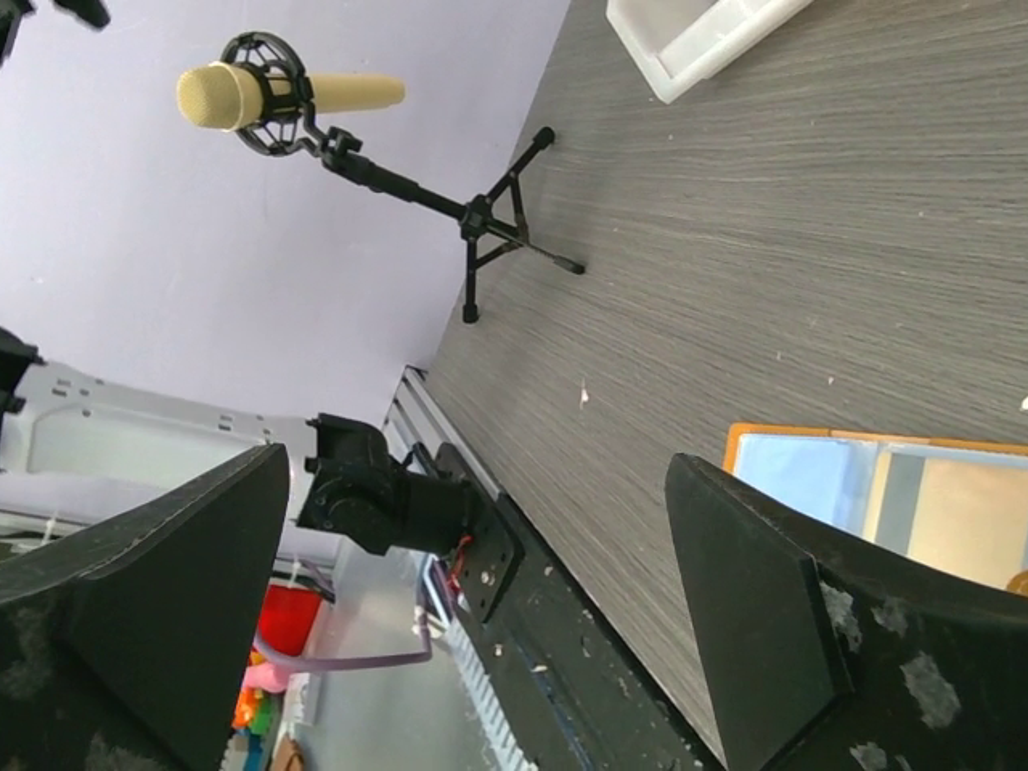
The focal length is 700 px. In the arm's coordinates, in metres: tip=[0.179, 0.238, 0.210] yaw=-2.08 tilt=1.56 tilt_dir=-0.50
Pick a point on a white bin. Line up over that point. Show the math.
White bin: at (686, 36)
Where the gripper would land: (1003, 625)
Gap right in the image ≈ 0.007 m, after correcting for the viewing angle (in raw pixels, the point is left of the landing spot)
Gap up in the image ≈ 0.342 m
Image right, in the arm's axes = (cos(yaw), sin(yaw)) = (cos(-2.08), sin(-2.08)) = (-0.487, -0.873)
Image up, in the arm's axes = (-sin(yaw), cos(yaw)) = (0.873, -0.487)
Move = gap right × image right + gap up × image up = 0.007 × (-0.487, -0.873) + 0.342 × (0.873, -0.487) = (0.295, -0.173) m
Target = tip + move = (0.179, 0.238) + (0.295, -0.173) = (0.474, 0.065) m
Length of the move = √(0.295² + (-0.173)²) = 0.342 m
Lined up already (within 0.02 m)? 0.342 ≥ 0.02, so no
